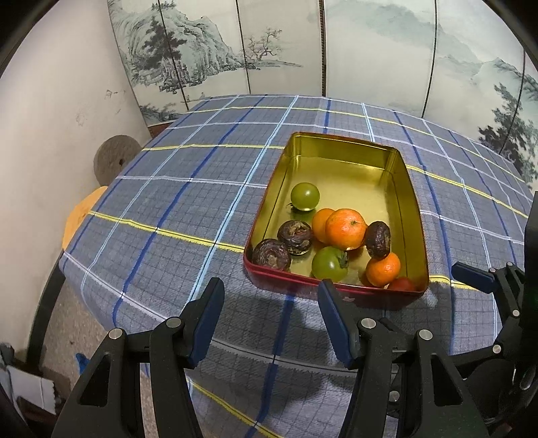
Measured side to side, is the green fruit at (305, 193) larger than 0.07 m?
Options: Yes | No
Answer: No
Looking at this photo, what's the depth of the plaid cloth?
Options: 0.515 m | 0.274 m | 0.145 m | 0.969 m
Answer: 0.274 m
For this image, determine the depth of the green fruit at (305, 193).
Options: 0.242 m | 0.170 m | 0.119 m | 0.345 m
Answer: 0.242 m
